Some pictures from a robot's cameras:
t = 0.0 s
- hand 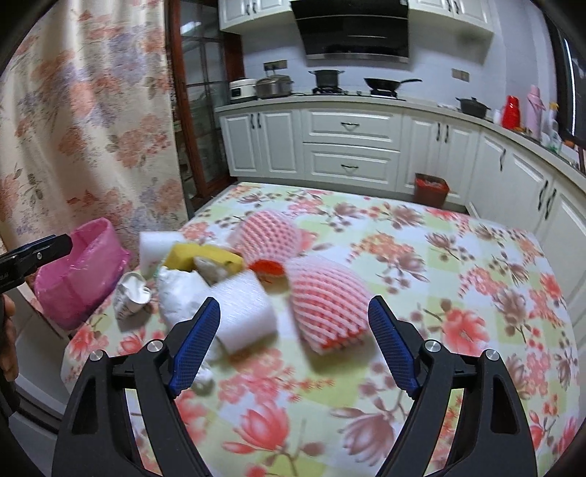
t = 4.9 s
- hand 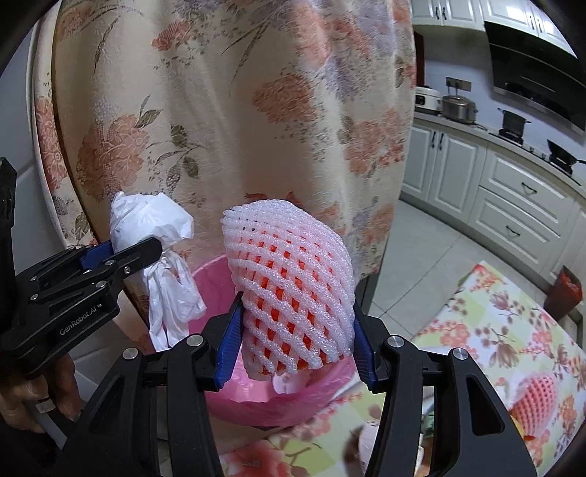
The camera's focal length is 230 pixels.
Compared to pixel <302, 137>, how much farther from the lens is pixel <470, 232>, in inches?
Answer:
Around 41.2 inches.
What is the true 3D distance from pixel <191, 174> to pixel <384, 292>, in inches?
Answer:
Around 42.3 inches.
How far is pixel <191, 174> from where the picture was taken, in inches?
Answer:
Around 10.4 inches.
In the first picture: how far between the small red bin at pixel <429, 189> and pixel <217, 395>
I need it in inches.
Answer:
Around 60.0 inches.
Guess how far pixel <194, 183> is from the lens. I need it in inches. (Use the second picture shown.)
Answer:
Around 10.7 inches.
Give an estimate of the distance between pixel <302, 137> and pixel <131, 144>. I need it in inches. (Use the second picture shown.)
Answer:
Around 8.3 inches.
